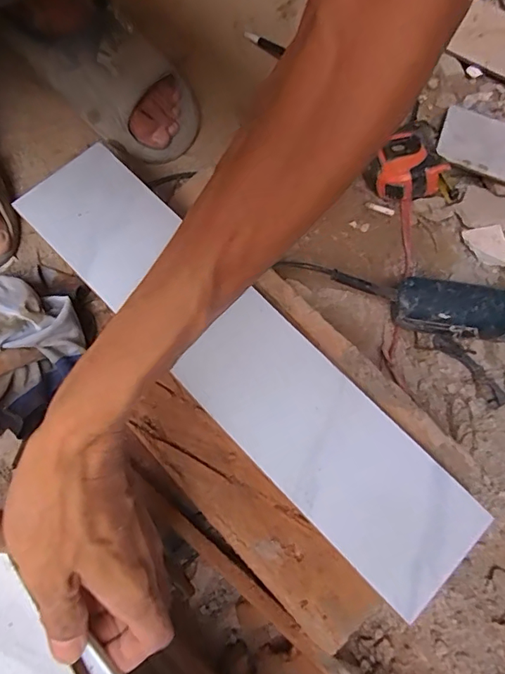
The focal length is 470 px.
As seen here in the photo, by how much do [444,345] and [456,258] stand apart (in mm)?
109

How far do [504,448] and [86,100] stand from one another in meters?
0.595

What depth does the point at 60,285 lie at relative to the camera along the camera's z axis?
0.502 m

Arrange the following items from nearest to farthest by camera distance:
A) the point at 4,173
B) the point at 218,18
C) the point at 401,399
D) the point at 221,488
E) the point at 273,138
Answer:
1. the point at 273,138
2. the point at 221,488
3. the point at 401,399
4. the point at 4,173
5. the point at 218,18

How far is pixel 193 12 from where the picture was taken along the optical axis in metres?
0.639

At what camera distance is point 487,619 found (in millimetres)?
454

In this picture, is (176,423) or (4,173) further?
(4,173)

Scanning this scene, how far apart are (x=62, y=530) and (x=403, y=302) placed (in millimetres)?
389

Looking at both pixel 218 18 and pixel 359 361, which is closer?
pixel 359 361

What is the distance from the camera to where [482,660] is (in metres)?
0.438

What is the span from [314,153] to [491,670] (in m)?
0.478

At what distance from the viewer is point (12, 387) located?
412 millimetres

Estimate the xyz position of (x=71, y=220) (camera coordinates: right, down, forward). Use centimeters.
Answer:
(-17.5, -11.2, 43.4)

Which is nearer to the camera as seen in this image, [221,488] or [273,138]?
[273,138]

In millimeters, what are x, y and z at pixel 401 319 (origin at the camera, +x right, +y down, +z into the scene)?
(153, -19, 497)

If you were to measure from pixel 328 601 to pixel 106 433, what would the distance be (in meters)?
0.246

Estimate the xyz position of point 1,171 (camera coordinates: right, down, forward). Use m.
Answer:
(-0.285, -0.188, 0.505)

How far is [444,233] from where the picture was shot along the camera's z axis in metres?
0.579

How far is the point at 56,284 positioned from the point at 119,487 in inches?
13.04

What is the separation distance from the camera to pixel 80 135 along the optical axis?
0.534 m

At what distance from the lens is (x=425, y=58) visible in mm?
219

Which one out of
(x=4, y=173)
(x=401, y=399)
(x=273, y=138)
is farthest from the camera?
(x=4, y=173)

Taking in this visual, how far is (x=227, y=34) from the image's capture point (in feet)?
2.064
